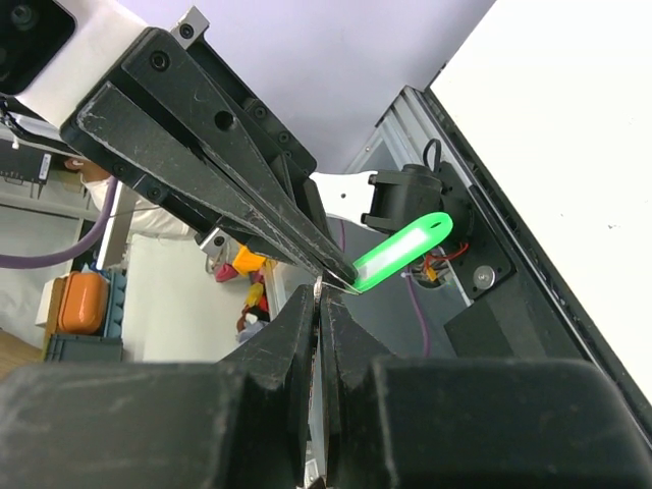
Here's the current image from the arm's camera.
<question>Of the spot at column 38, row 101 and the spot at column 246, row 107, which has the smaller depth? Return JSON.</question>
<answer>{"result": "spot at column 38, row 101"}</answer>
<question>depth of the spot at column 467, row 222 relative to the spot at column 102, row 101, how much more
I need it in centimetres. Return JSON.</question>
<answer>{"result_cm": 34.8}</answer>
<question>How far from the camera would you say the spot at column 16, row 302 is in centimetres? Return JSON.</question>
<answer>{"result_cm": 234.2}</answer>
<question>Identify whichever of the spot at column 612, row 300 and the spot at column 168, row 26 lies farther from the camera. Return JSON.</question>
<answer>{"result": "spot at column 168, row 26"}</answer>
